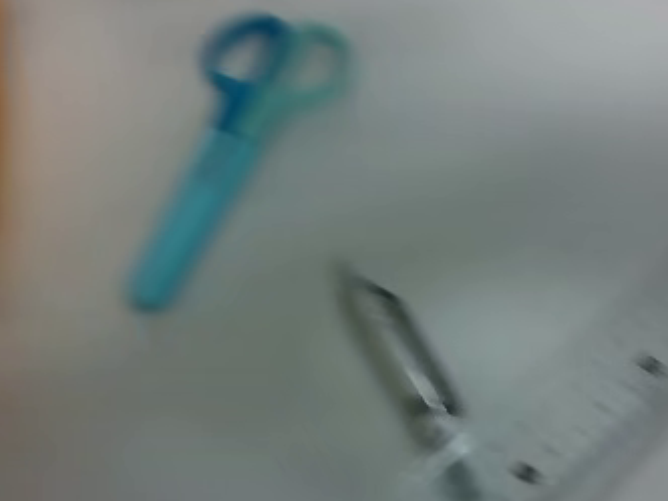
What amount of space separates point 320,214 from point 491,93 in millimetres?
73

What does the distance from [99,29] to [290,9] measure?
2.77 inches

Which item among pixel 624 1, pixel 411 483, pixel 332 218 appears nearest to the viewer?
pixel 411 483

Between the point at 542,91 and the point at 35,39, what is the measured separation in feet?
0.602

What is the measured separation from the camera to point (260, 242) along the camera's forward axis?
385 millimetres

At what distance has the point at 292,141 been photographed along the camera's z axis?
0.409 m

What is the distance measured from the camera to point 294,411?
347 mm

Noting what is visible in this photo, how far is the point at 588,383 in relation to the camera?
34.3 centimetres

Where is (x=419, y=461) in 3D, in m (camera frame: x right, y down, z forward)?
(0.023, 0.058, 0.334)

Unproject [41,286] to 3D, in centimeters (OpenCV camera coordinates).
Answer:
(-9.3, 1.1, 38.3)

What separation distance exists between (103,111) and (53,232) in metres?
0.053

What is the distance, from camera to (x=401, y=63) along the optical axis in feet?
1.397

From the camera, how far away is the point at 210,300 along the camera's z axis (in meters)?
0.373

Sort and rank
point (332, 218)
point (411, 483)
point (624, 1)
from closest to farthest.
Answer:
point (411, 483), point (332, 218), point (624, 1)

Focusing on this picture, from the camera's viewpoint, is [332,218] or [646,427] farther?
[332,218]

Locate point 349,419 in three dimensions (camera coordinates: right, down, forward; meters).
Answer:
(0.004, 0.048, 0.344)

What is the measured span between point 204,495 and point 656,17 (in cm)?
22.5

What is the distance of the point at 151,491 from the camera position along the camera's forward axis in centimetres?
33.6

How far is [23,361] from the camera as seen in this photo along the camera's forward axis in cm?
36.6

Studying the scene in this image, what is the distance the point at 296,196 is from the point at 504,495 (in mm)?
124

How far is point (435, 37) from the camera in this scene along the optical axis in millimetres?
431

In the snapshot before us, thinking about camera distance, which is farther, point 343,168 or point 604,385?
point 343,168

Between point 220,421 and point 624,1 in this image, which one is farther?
point 624,1
